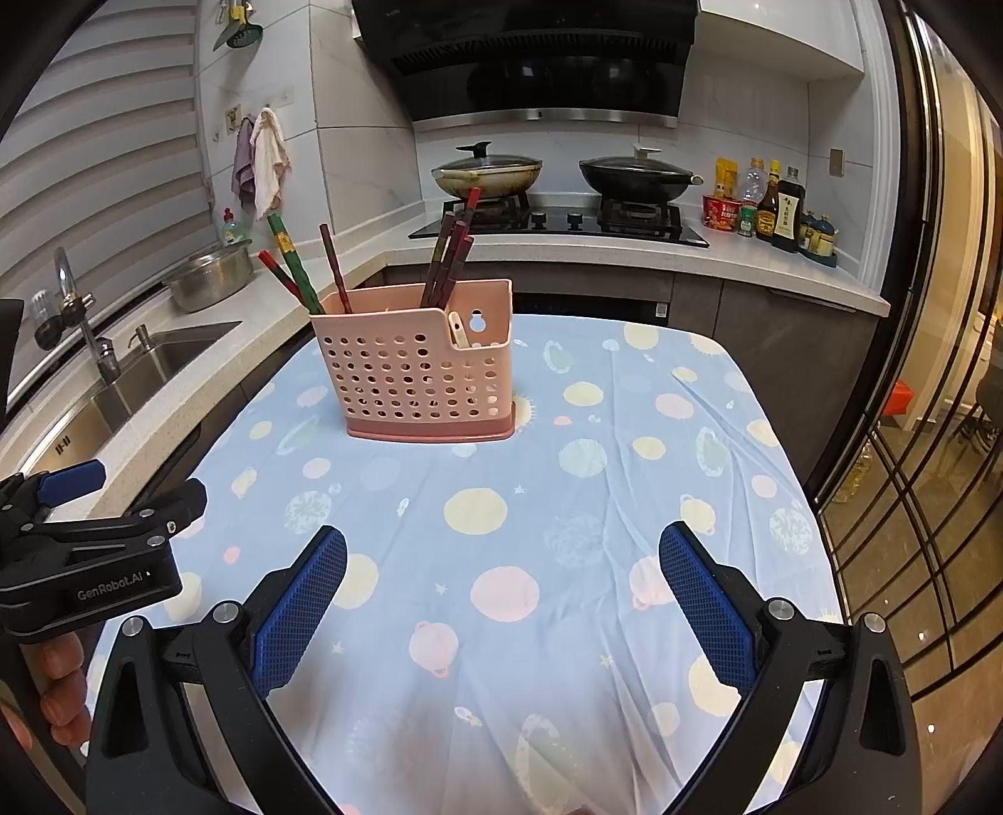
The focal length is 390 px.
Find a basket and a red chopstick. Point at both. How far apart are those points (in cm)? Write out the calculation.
Basket: pixel (402, 380), depth: about 34.8 cm
Red chopstick: pixel (325, 233), depth: about 33.2 cm
Gap across the image: about 17.7 cm
Depth gap = 34.8 - 33.2 = 1.6 cm
Total distance = sqrt(gap across the image^2 + depth gap^2) = sqrt(17.7^2 + 1.6^2) = 17.8 cm
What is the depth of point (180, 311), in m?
0.758
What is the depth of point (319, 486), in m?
0.346
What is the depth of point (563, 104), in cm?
90.8
